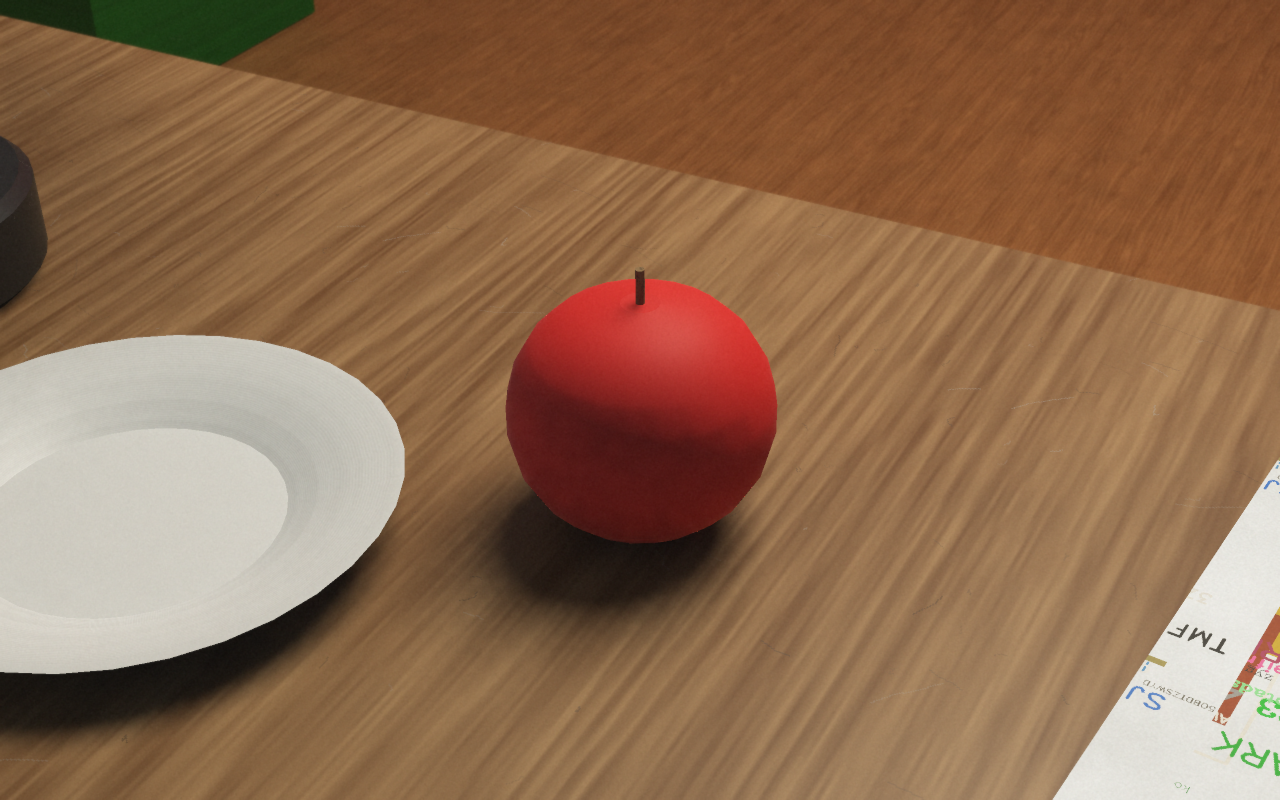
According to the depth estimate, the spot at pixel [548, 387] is 47.0 centimeters from the camera.
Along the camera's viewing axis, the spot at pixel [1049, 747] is 43.6 centimeters out.
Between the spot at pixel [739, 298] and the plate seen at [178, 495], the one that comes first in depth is the plate seen at [178, 495].
